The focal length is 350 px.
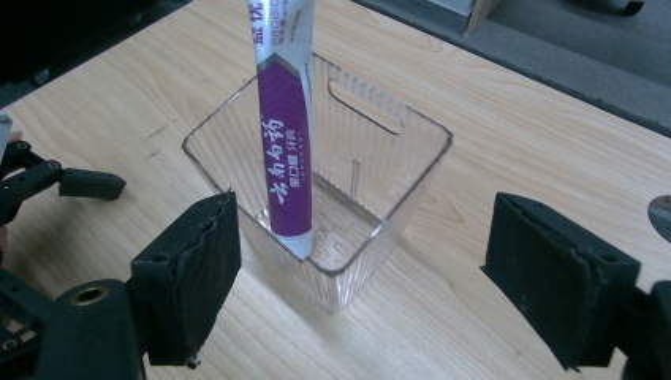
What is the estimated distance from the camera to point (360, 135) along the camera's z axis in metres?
0.21

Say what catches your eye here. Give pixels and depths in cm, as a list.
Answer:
- tube [285,143]: 19.5 cm
- bin [372,149]: 21.5 cm

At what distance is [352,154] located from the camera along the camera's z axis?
0.769 feet

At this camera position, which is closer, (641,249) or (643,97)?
(641,249)

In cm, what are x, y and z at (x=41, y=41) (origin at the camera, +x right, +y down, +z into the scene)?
(-97.3, -49.1, 113.6)

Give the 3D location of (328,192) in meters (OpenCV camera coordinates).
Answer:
(-0.005, 0.002, 0.283)

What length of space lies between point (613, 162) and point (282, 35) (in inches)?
11.77

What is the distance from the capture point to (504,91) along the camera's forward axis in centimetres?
34.3

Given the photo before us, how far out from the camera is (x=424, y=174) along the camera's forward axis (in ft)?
0.51

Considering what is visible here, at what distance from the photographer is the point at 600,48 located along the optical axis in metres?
1.26

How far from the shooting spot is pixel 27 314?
0.19m

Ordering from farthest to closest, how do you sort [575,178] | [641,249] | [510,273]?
1. [575,178]
2. [641,249]
3. [510,273]

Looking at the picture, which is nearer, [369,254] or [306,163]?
[369,254]

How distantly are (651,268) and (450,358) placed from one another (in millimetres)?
165

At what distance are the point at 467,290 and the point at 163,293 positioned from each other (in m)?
0.22

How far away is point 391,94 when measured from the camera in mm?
342

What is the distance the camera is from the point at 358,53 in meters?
0.38

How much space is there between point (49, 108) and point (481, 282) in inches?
16.87
